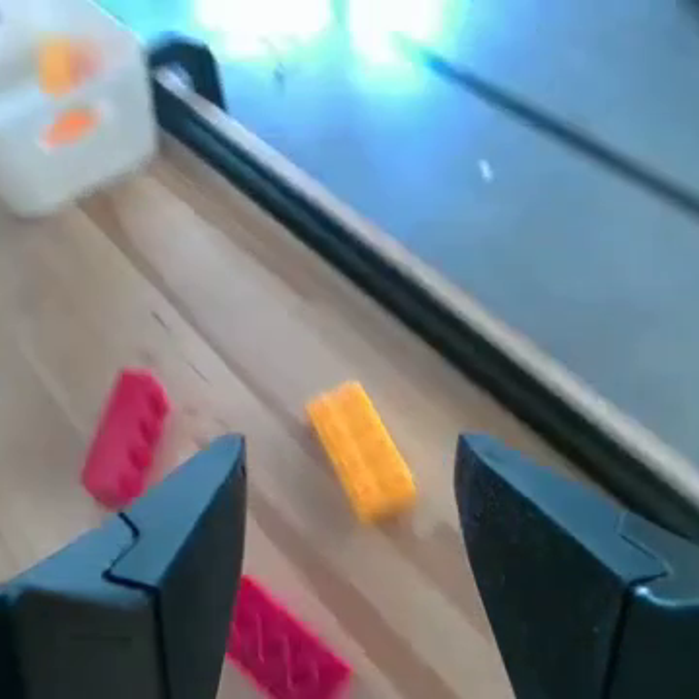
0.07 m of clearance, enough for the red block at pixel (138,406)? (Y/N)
Y
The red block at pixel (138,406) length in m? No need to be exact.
roughly 0.07 m
